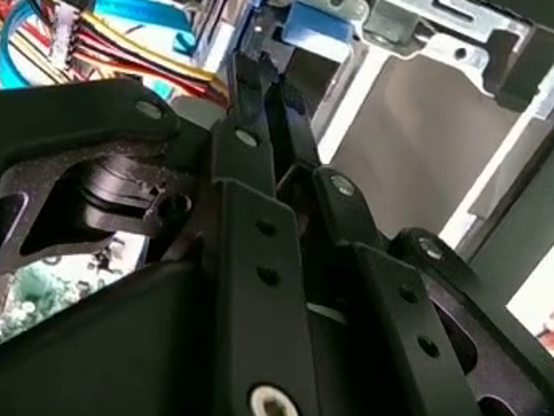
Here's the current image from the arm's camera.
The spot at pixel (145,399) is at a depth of 7.0 centimeters.
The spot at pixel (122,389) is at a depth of 6.9 centimeters.
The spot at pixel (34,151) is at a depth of 8.6 centimeters.
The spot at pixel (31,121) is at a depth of 9.0 centimeters.
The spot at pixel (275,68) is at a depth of 16.5 centimeters.
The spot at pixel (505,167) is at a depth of 17.4 centimeters.
